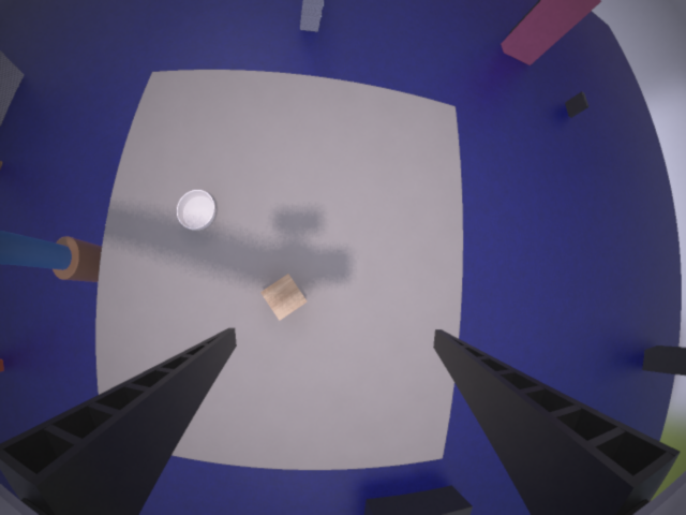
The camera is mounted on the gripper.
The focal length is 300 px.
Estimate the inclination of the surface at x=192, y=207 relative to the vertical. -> 89 deg
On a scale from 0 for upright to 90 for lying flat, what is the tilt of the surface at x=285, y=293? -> 90 deg
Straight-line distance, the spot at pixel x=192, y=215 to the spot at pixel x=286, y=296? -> 24cm
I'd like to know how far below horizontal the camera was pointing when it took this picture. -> 78 deg
